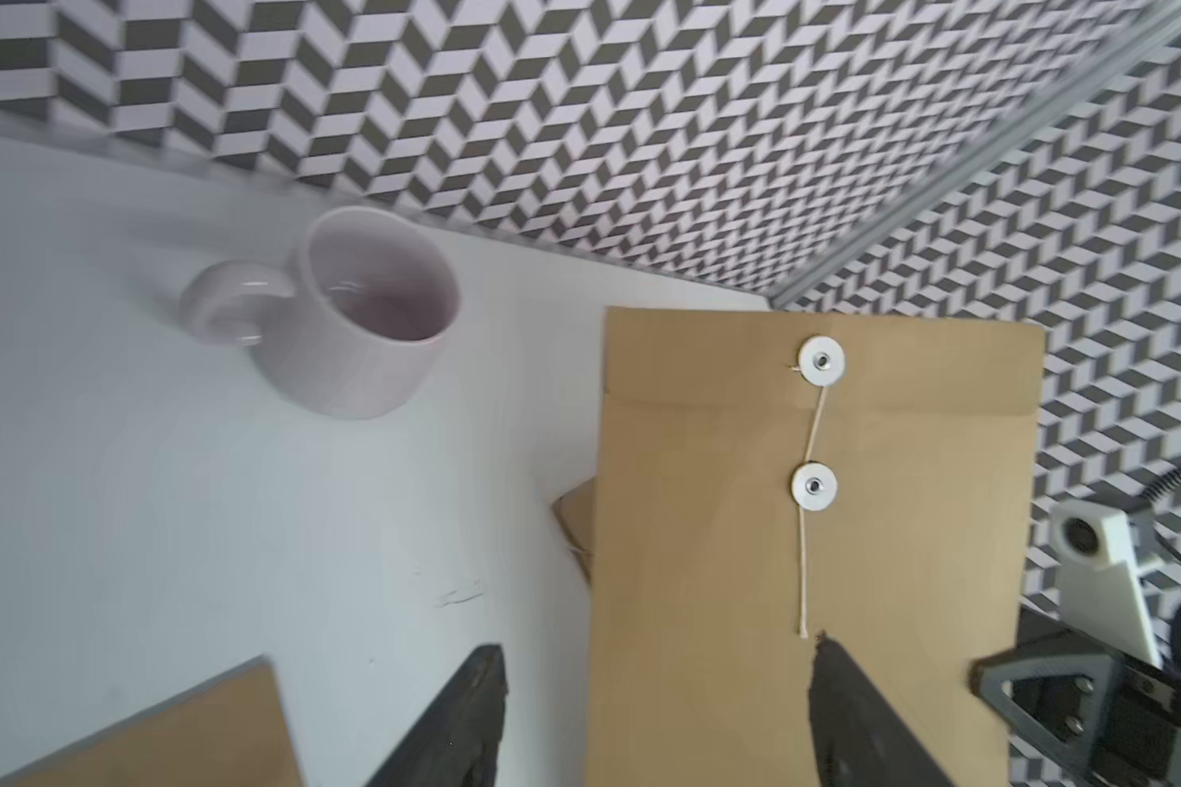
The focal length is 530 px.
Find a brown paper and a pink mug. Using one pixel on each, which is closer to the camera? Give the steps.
Brown paper: pixel (926, 438), depth ≈ 25.7 cm
Pink mug: pixel (344, 319), depth ≈ 29.0 cm
Comparison: 25.7 < 29.0
Answer: brown paper
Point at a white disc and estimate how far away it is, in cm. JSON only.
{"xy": [815, 484], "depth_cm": 26.0}
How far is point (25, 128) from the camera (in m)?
0.312
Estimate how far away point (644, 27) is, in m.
0.402
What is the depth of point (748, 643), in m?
0.264
